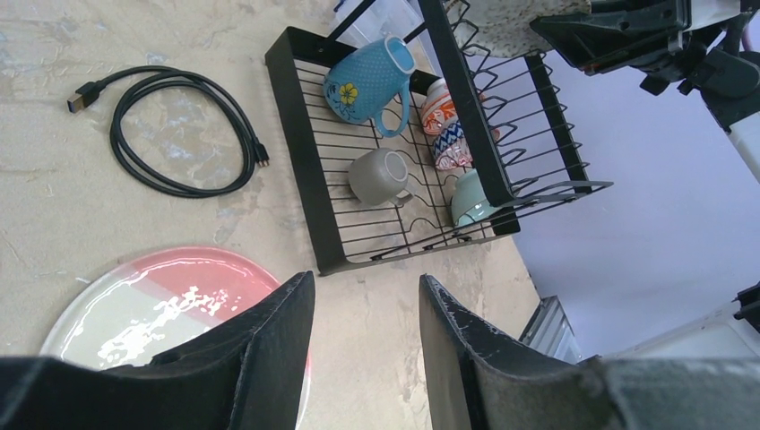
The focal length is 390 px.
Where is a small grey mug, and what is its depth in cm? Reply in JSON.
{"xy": [378, 172], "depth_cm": 46.3}
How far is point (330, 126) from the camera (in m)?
0.516
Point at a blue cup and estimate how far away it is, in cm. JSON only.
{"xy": [367, 78], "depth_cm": 46.6}
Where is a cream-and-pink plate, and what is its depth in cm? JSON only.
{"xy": [169, 295], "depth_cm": 32.5}
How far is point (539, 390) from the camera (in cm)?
4.2
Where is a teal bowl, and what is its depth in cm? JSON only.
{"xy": [473, 210], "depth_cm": 60.4}
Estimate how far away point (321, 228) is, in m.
0.406
